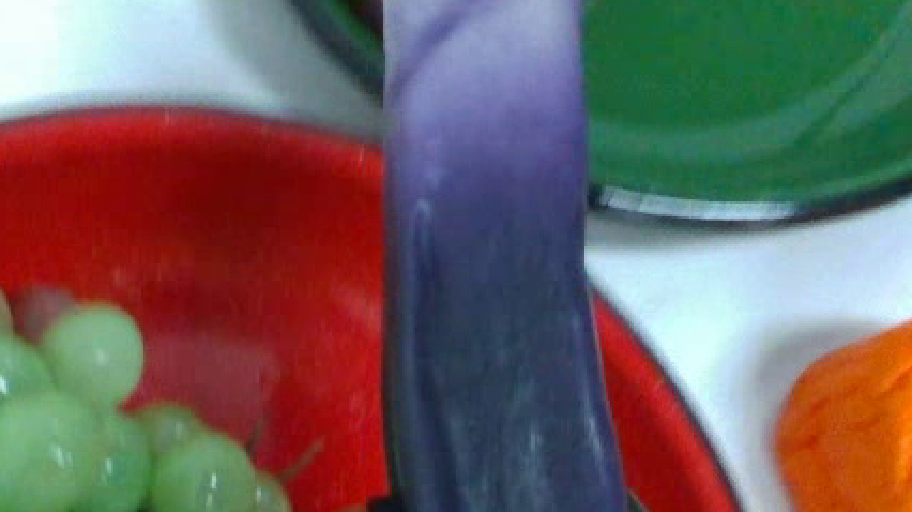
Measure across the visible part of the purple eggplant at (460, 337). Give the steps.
Real size ≈ 2.7 cm
Edges: (388, 345), (591, 325)
Apparent size = sqrt((591 - 388)^2 + (345 - 325)^2) = 204 px
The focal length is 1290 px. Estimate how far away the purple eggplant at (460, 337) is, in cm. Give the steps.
Distance = focal length * real size / apparent size = 1290 * 2.7 / 204 = 17.1 cm
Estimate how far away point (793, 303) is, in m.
0.302
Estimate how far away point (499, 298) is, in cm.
17.5
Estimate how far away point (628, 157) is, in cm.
29.3
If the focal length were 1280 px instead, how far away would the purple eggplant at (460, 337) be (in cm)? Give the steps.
Distance = focal length * real size / apparent size = 1280 * 2.7 / 204 = 16.9 cm
